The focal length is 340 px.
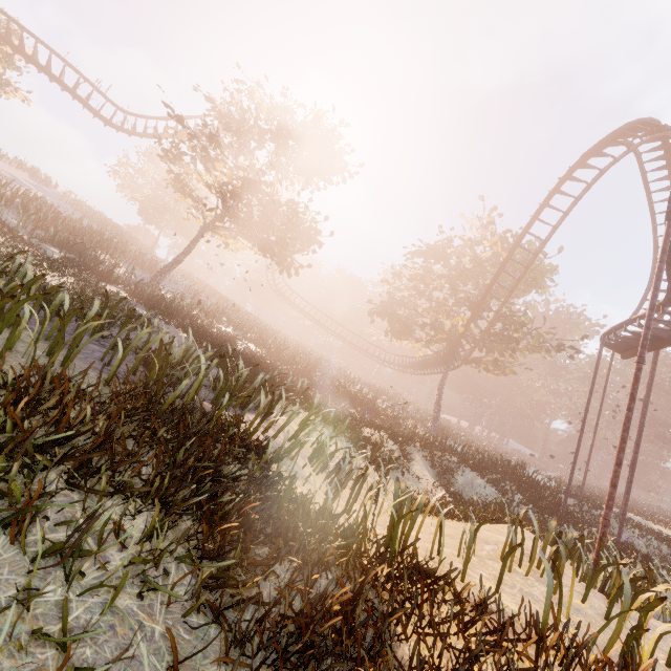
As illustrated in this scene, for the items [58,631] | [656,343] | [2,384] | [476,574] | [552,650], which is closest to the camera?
[58,631]

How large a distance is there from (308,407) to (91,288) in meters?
9.25

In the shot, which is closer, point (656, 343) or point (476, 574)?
point (476, 574)

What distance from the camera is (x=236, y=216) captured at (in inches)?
763

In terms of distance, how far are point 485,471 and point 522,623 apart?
13.8 m

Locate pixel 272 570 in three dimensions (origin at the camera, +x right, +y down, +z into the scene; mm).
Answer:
(-604, 2240, 3193)

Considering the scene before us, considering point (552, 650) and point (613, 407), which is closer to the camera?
point (552, 650)

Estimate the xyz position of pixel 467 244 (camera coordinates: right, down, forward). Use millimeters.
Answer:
(11153, -7687, 28438)

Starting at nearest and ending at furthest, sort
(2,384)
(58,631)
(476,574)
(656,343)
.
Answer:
(58,631), (2,384), (476,574), (656,343)

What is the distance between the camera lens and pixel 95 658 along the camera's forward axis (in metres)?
1.91

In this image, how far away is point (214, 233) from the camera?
2288cm

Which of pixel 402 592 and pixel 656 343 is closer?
pixel 402 592

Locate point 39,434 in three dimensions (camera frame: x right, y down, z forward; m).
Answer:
(-2.59, 0.87, 2.93)

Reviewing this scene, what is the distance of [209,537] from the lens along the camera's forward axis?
3117mm

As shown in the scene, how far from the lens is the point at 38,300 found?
219 inches

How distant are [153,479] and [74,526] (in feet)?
2.17

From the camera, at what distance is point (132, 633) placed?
85.3 inches

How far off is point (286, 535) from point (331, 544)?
21.1 inches

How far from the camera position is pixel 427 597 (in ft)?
11.3

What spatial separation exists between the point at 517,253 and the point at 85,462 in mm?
31853

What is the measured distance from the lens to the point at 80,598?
81.0 inches

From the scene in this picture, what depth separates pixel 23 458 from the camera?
2.34 meters

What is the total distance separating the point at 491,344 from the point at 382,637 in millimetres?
27531
